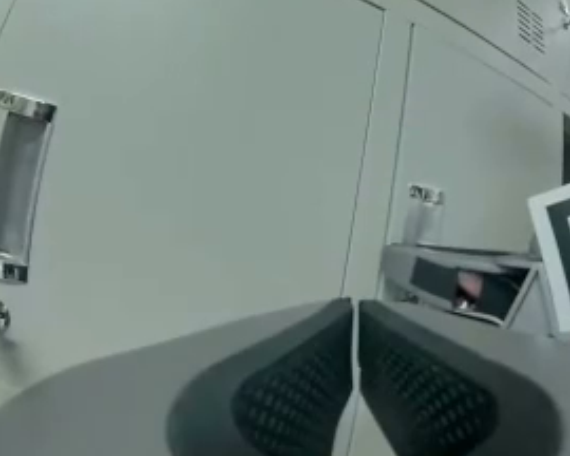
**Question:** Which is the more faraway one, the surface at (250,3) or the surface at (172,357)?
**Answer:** the surface at (250,3)

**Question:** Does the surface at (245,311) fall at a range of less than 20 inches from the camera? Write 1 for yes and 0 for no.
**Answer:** 1

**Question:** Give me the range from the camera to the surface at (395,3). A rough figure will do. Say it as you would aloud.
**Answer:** nine inches

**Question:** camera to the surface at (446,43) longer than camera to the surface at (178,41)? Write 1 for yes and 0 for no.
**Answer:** 1

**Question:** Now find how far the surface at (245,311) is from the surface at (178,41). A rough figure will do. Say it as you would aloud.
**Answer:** seven inches

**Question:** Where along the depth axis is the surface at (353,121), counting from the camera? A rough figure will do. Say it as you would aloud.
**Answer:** nine inches

